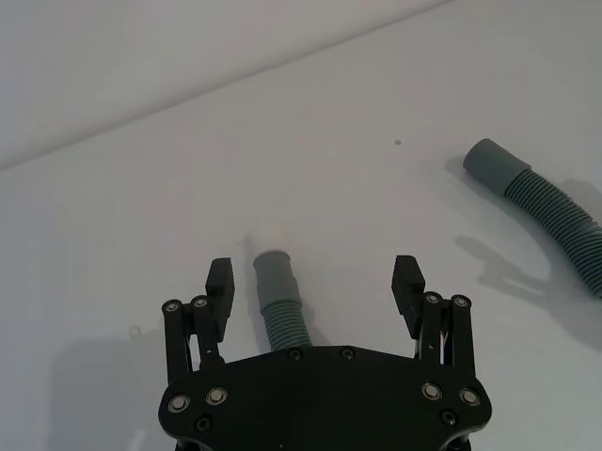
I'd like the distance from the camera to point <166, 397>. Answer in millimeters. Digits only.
103
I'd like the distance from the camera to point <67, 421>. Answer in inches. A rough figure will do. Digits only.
9
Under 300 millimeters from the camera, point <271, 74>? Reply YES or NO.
NO
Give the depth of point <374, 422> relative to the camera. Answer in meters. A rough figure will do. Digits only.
0.10
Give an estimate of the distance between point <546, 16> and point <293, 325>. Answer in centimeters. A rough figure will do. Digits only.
47
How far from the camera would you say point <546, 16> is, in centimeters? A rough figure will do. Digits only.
43
